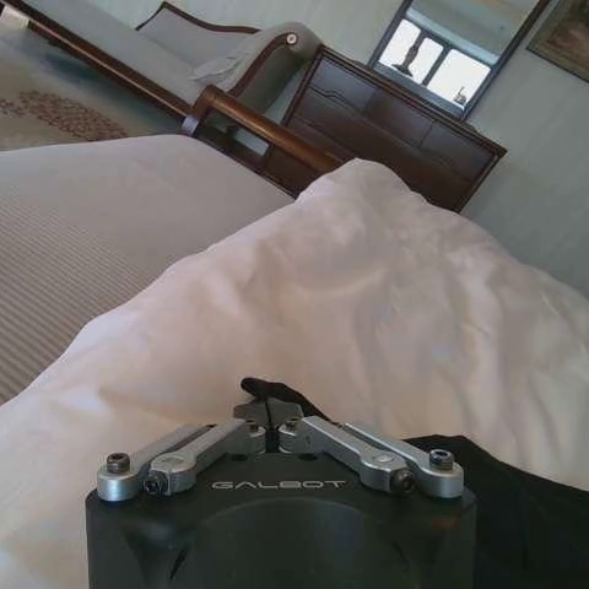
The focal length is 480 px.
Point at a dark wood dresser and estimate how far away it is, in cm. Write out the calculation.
Pixel: (354, 113)
Endpoints: (301, 84), (479, 185)
Size in pixels = √((479 − 301)² + (185 − 84)²) = 205 px
Physical size ≈ 114.7 cm
Distance from the camera = focal length × physical size / size in pixels = 480 × 114.7 / 205 = 268.6 cm
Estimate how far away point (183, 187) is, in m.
1.025
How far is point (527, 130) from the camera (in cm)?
289.7
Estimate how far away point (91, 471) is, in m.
0.153
